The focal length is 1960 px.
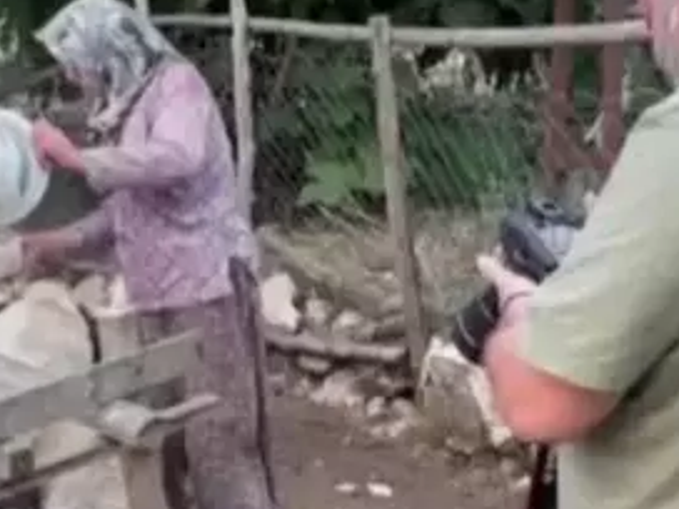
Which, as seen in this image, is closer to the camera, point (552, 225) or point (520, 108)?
point (552, 225)

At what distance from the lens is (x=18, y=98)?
31.6 ft

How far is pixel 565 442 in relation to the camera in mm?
1969

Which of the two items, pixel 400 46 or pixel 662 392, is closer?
pixel 662 392

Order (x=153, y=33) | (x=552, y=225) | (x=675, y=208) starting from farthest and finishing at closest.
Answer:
(x=153, y=33) > (x=552, y=225) > (x=675, y=208)

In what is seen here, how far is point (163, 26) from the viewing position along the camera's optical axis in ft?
27.9

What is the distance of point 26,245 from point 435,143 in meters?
2.28

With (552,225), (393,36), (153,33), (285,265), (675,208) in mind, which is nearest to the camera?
(675,208)

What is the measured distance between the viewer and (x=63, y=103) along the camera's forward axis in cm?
918

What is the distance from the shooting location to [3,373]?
4.68 metres

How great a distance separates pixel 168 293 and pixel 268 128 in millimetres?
3412

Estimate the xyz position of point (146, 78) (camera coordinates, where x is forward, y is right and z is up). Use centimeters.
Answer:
(489, -48, 44)

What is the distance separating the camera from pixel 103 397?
427 centimetres

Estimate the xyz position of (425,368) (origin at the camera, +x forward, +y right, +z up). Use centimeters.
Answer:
(698, 30, -40)

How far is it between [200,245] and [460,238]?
247 centimetres

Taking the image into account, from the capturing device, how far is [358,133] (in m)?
8.28

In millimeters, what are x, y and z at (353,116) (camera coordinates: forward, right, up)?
(8181, 56, 577)

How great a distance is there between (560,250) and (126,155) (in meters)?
2.50

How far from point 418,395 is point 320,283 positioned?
1.14 metres

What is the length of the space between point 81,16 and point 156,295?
73 centimetres

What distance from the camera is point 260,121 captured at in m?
8.33

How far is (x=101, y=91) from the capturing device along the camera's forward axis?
4961 mm

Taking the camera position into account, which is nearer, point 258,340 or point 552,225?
point 552,225
